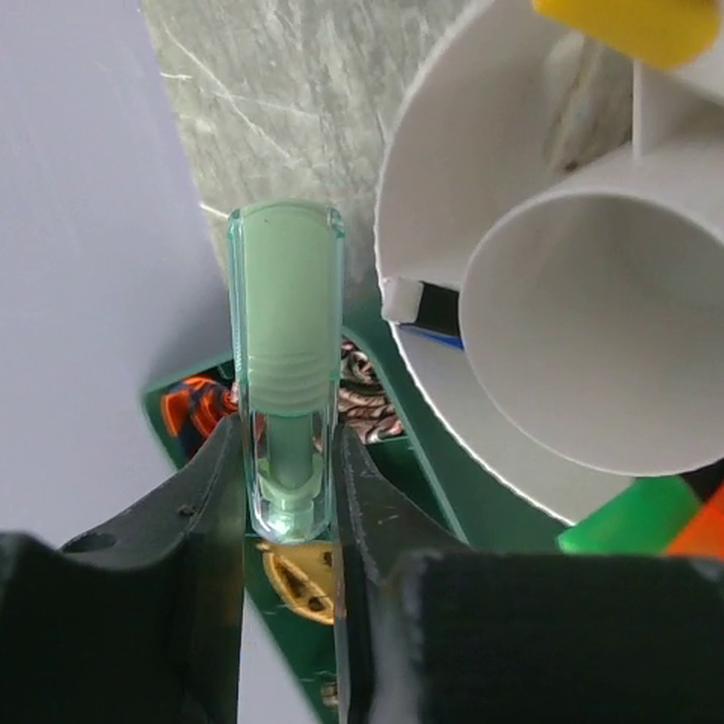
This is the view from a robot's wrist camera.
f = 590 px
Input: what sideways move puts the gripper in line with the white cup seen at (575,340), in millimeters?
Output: right: 66 millimeters
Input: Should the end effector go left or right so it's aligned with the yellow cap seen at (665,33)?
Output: right
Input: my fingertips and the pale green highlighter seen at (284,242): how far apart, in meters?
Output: 0.049 meters
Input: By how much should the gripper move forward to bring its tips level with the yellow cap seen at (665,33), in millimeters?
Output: 31 millimeters
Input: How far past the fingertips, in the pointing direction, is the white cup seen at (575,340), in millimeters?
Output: 12 millimeters
